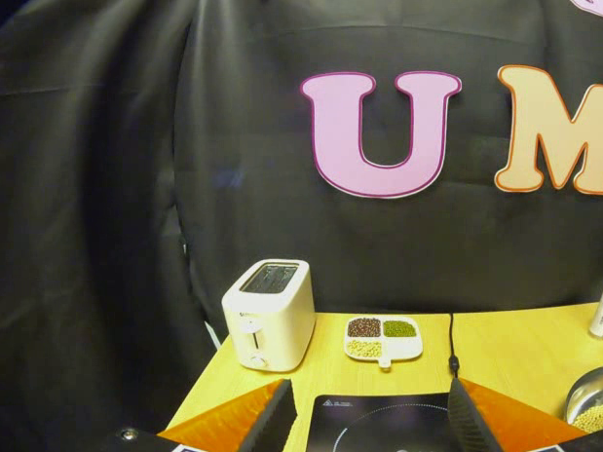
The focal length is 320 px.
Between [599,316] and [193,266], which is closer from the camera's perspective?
[599,316]

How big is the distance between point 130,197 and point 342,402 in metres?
0.614

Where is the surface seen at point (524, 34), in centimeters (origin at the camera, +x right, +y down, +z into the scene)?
(41.8, -47.6, 40.1)

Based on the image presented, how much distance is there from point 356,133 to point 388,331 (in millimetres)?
460

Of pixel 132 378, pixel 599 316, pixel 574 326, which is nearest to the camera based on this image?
pixel 599 316

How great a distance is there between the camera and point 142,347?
24.84 inches

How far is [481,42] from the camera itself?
44.3cm

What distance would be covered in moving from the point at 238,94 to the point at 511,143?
58.3 centimetres

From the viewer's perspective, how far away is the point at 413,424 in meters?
0.303

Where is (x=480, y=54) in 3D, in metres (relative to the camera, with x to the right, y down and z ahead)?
(0.323, -0.401, 0.452)

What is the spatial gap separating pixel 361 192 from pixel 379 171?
0.193ft

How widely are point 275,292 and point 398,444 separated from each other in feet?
1.105

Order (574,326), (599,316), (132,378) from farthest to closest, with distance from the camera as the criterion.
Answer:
(132,378), (574,326), (599,316)

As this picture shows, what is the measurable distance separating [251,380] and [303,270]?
265mm

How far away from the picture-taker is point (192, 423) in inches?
3.65

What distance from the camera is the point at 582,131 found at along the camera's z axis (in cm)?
41.3

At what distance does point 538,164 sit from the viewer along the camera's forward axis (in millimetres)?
472

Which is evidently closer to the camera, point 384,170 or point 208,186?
point 384,170

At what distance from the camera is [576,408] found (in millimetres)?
234

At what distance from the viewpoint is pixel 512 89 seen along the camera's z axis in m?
0.437

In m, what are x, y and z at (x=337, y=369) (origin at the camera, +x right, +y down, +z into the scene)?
(0.054, 0.290, 0.499)

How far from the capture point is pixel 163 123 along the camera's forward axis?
668mm

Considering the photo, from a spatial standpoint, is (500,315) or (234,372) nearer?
(234,372)
